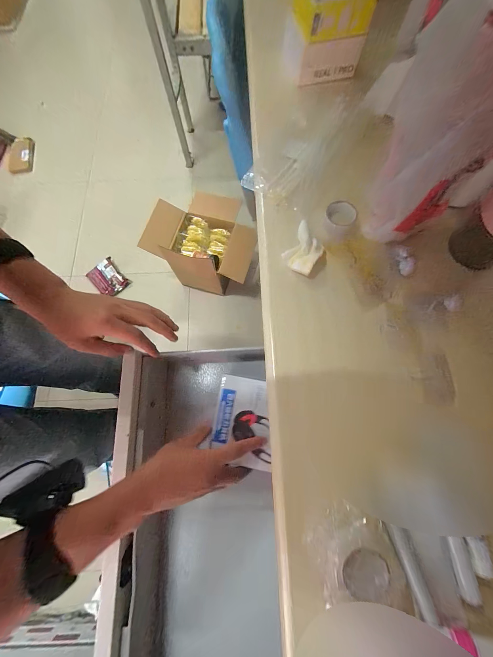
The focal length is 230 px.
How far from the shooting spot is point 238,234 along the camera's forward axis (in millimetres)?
1112

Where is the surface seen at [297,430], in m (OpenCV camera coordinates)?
(0.065, 0.130, 0.297)

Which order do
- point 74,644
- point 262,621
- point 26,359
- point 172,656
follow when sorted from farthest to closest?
point 74,644, point 26,359, point 262,621, point 172,656

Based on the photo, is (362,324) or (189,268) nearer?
(362,324)

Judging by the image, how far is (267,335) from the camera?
0.30 m

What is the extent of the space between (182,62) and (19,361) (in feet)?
5.06

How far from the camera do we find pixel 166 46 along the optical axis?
1.04 m

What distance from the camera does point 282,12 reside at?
0.46m

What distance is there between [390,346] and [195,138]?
1824mm

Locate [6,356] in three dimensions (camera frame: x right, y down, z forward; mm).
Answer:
(-432, 51, 420)

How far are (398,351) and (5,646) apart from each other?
136.4cm

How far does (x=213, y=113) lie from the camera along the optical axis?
4.308 ft

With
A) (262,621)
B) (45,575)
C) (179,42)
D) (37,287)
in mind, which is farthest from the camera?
(179,42)

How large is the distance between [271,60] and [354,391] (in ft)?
2.54

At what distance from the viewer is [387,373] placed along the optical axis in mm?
278

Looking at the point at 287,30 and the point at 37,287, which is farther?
the point at 287,30

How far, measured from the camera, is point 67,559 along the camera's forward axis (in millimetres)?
216

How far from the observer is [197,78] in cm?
117.5

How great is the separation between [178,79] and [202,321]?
1210 mm

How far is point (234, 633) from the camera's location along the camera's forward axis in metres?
0.37

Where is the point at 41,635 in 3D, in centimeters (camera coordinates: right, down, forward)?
(-65.1, 97.7, 74.1)

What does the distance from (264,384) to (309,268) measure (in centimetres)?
18.5

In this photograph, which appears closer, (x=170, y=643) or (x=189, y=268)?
(x=170, y=643)
